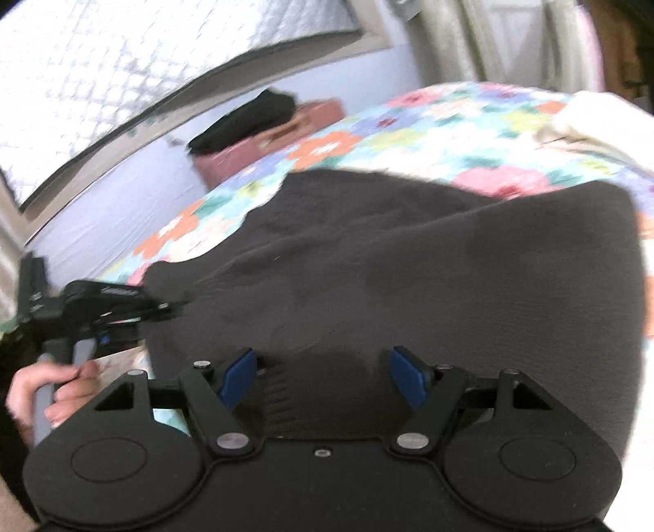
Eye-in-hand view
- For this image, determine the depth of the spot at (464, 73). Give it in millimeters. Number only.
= 898
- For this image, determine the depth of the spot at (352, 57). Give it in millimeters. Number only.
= 963
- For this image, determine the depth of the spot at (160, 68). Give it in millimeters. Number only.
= 652
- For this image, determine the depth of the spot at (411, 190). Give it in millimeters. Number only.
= 300
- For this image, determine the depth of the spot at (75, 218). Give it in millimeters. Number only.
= 727
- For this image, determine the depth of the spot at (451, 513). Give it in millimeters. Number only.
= 36
